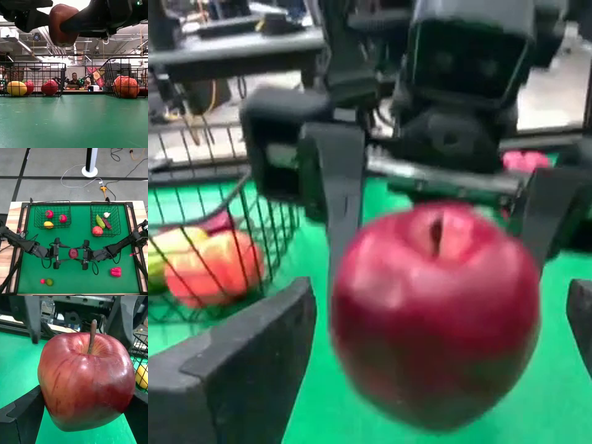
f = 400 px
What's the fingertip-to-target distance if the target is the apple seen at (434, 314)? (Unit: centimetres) 1cm
